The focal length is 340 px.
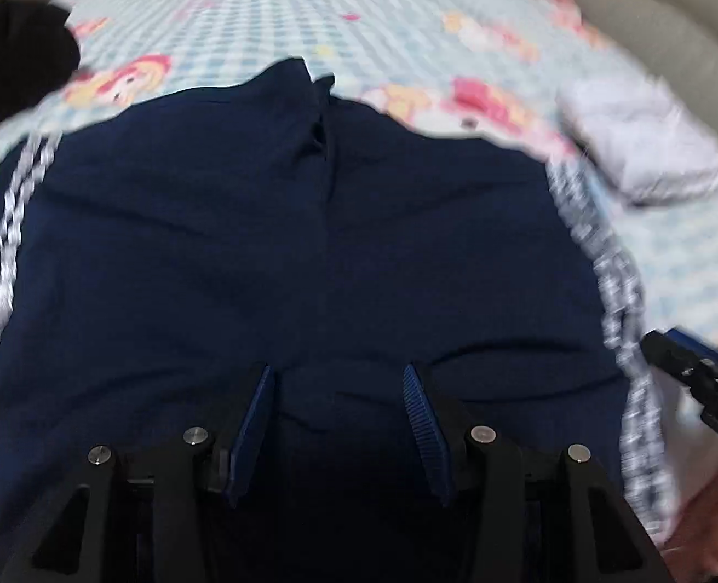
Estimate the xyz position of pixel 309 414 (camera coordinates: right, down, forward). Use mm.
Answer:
(-16, 41, 108)

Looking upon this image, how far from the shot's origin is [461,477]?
0.221 feet

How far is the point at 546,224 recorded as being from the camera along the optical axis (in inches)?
7.16

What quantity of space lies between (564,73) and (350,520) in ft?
1.835

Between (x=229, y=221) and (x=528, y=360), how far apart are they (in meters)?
0.139

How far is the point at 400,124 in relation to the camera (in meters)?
0.203

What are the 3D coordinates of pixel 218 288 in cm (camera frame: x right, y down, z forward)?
(-5.2, -0.1, 11.7)

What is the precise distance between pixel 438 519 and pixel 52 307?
167 millimetres

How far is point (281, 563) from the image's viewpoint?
0.268 feet

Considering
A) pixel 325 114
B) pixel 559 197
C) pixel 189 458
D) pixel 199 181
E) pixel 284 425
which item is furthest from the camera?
pixel 559 197

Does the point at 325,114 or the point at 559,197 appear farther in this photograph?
the point at 559,197

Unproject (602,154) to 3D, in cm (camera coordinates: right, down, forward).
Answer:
(22.7, -12.4, 23.3)

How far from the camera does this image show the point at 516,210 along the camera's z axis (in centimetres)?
18.1

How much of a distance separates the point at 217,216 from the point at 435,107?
19.8 centimetres

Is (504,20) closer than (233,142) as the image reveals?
No

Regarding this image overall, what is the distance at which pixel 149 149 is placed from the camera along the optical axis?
0.136 metres

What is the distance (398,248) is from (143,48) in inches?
13.97

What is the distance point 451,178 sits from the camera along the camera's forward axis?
18.2cm

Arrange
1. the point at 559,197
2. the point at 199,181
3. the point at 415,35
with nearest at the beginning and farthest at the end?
the point at 199,181 < the point at 559,197 < the point at 415,35

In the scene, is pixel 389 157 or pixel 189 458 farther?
pixel 389 157

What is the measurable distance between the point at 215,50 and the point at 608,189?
1.270 feet

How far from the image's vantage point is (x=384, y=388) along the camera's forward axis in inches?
4.57

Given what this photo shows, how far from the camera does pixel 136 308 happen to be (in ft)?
0.343
